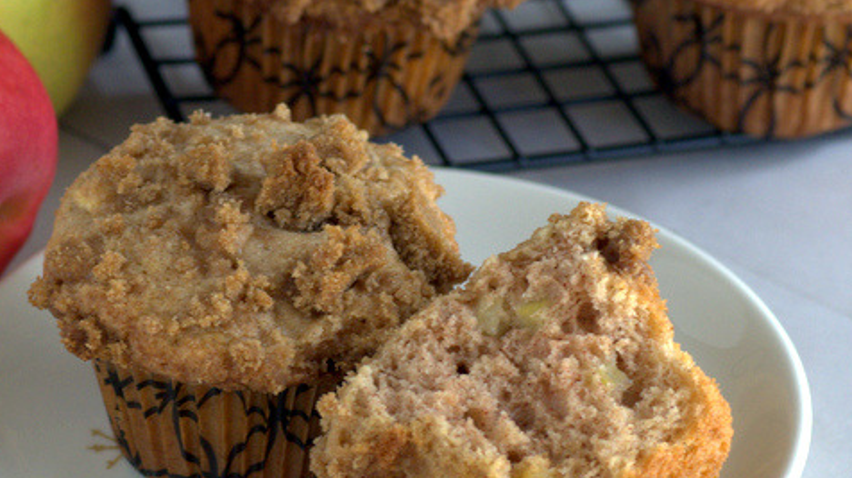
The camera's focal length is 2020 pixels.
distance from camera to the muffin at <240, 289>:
36 centimeters
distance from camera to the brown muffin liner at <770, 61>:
50 centimeters
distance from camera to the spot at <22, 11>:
49 centimeters
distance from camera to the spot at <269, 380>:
36 centimeters
